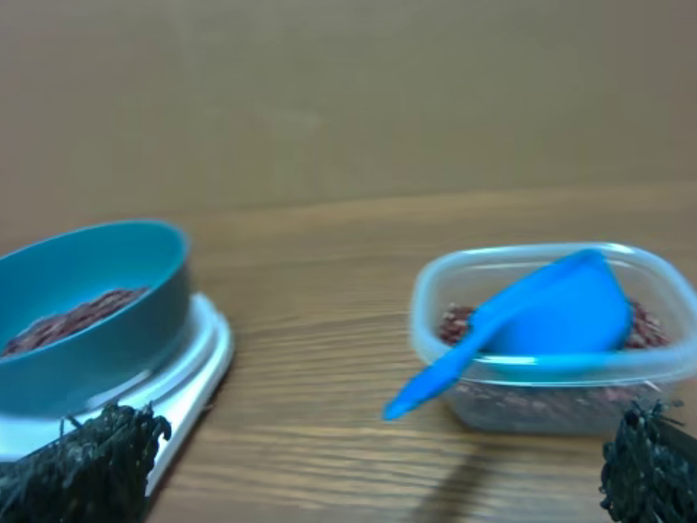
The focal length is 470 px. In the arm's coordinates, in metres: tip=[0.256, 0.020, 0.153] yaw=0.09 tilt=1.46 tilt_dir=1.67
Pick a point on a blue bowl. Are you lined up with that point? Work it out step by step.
Blue bowl: at (125, 254)
Spot straight below the gripper: below the image
Offset right in the image ≈ -0.229 m
Offset up in the image ≈ 0.267 m
Image right, in the arm's axes = (cos(yaw), sin(yaw)) = (cos(0.09), sin(0.09)) = (0.996, 0.090)
Image up, in the arm's axes = (-sin(yaw), cos(yaw)) = (-0.090, 0.996)
Move = offset right * image right + offset up * image up = -0.229 * (0.996, 0.090) + 0.267 * (-0.090, 0.996) = (-0.252, 0.245) m
Target = tip + move = (0.256, 0.020) + (-0.252, 0.245) = (0.004, 0.265) m
Distance to move = sqrt((-0.252)^2 + 0.245^2) = 0.351 m
Lined up (within 0.02 m)? 0.351 >= 0.02, so no
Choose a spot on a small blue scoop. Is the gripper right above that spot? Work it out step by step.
Small blue scoop: at (561, 311)
Spot straight below the gripper: below the image
Offset right in the image ≈ 0.080 m
Offset up in the image ≈ 0.129 m
Image right, in the arm's axes = (cos(yaw), sin(yaw)) = (cos(0.09), sin(0.09)) = (0.996, 0.090)
Image up, in the arm's axes = (-sin(yaw), cos(yaw)) = (-0.090, 0.996)
Move = offset right * image right + offset up * image up = 0.080 * (0.996, 0.090) + 0.129 * (-0.090, 0.996) = (0.068, 0.136) m
Target = tip + move = (0.256, 0.020) + (0.068, 0.136) = (0.324, 0.156) m
Distance to move = sqrt(0.068^2 + 0.136^2) = 0.152 m
Lined up (within 0.02 m)? 0.152 >= 0.02, so no
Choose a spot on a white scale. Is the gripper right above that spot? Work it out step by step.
White scale: at (0, 438)
Spot straight below the gripper: below the image
Offset right in the image ≈ -0.272 m
Offset up in the image ≈ 0.135 m
Image right, in the arm's axes = (cos(yaw), sin(yaw)) = (cos(0.09), sin(0.09)) = (0.996, 0.090)
Image up, in the arm's axes = (-sin(yaw), cos(yaw)) = (-0.090, 0.996)
Move = offset right * image right + offset up * image up = -0.272 * (0.996, 0.090) + 0.135 * (-0.090, 0.996) = (-0.283, 0.110) m
Target = tip + move = (0.256, 0.020) + (-0.283, 0.110) = (-0.027, 0.130) m
Distance to move = sqrt((-0.283)^2 + 0.110^2) = 0.304 m
Lined up (within 0.02 m)? 0.304 >= 0.02, so no
